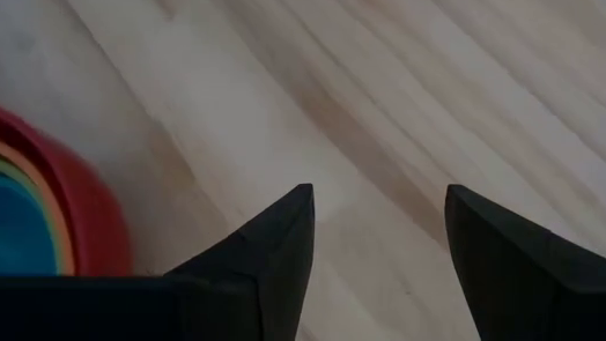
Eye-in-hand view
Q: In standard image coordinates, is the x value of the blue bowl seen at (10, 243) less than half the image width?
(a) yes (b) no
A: (a) yes
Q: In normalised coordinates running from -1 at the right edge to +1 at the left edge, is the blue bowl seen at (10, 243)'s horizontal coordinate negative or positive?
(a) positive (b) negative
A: (a) positive
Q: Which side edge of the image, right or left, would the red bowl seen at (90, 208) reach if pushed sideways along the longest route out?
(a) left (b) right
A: (b) right
